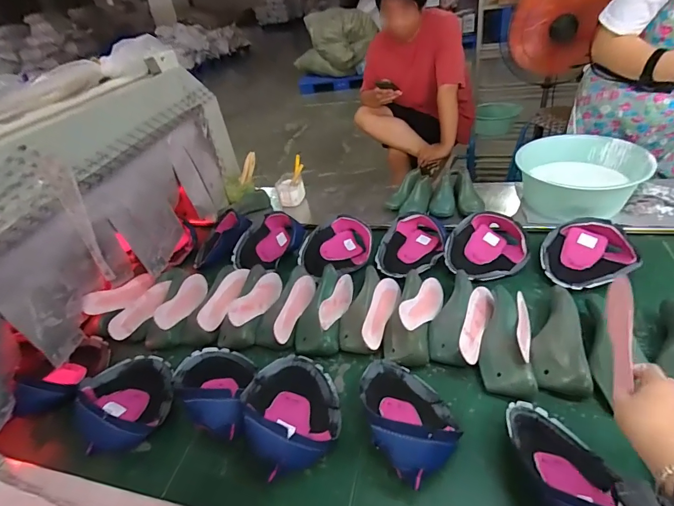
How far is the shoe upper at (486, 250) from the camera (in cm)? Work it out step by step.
Endpoints: (444, 249), (528, 249)
True span ≈ 20.6 cm
Span in pixels = 528 - 444 = 84 px
Focal length ≈ 380 px
Distance = focal length * true span / span in pixels = 380 * 20.6 / 84 = 93.2 cm
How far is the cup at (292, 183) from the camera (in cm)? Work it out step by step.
Endpoints: (296, 155), (299, 205)
True span ≈ 16.7 cm
Span in pixels = sqrt((299 - 296)^2 + (205 - 155)^2) = 50 px
Distance = focal length * true span / span in pixels = 380 * 16.7 / 50 = 126.9 cm
